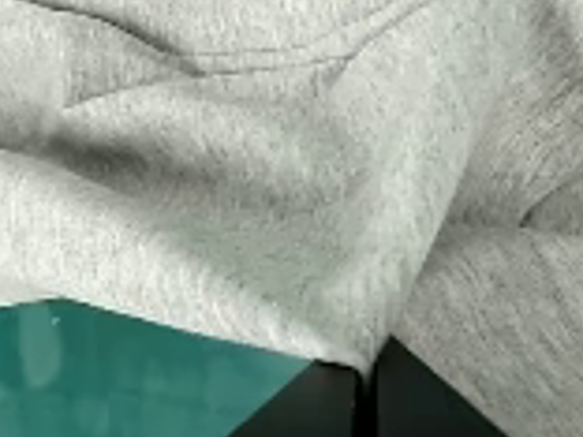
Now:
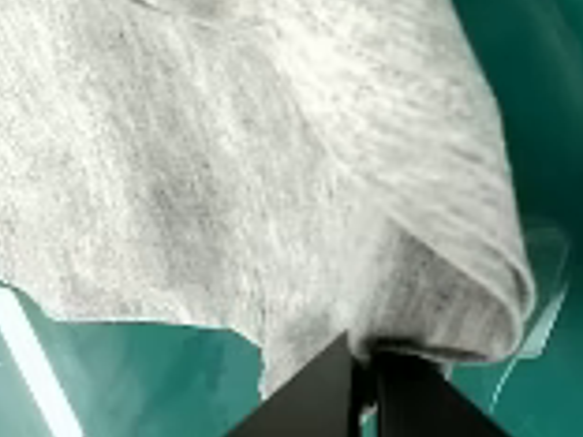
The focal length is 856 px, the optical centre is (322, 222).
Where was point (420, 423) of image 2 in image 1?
on the gripper
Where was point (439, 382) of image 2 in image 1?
on the gripper
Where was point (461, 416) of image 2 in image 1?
on the gripper
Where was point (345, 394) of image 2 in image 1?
on the gripper
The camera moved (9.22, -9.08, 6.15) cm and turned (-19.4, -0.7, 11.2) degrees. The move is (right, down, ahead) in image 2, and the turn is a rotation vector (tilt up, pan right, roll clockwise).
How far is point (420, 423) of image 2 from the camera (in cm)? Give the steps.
In image 1: it moves with the camera, so can't triangulate
Estimated depth ≈ 12.2 cm
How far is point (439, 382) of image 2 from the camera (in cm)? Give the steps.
In image 1: it moves with the camera, so can't triangulate
Estimated depth ≈ 13.7 cm
